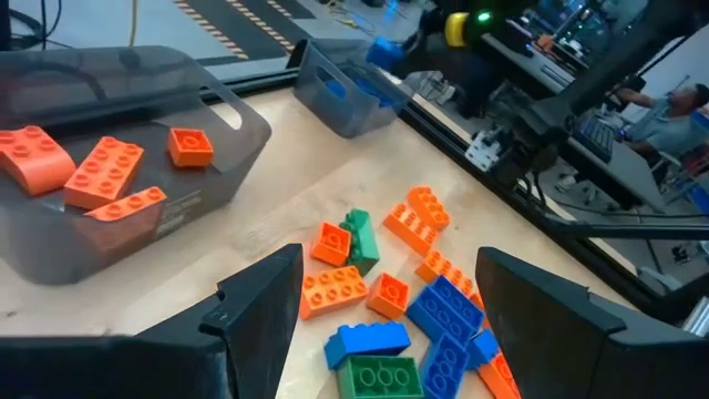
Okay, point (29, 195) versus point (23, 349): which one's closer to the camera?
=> point (23, 349)
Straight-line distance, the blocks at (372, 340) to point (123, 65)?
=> about 31.4 centimeters
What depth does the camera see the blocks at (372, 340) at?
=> about 28.6 centimeters
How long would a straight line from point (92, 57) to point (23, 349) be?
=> about 33.0 centimeters
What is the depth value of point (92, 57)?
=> about 28.2 centimeters
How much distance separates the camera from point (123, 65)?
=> about 30.7 centimeters
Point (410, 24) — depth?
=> about 488.3 centimeters
